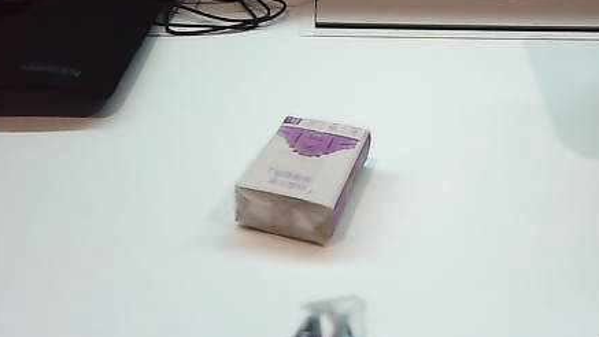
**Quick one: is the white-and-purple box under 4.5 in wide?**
yes

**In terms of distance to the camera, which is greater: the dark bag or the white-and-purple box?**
the dark bag

